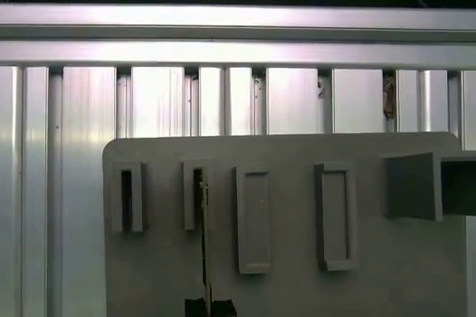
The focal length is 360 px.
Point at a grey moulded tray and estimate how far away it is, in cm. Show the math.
Location: (309, 258)
Opposite edges: (105, 265), (465, 260)
Span in pixels = √((465 - 105)² + (265 - 260)²) = 360 px
True span ≈ 20.8 cm
Depth = focal length × true span / span in pixels = 360 × 20.8 / 360 = 20.8 cm
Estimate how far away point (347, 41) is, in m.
0.217
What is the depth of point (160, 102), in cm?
21.0
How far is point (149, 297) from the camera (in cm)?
19.9
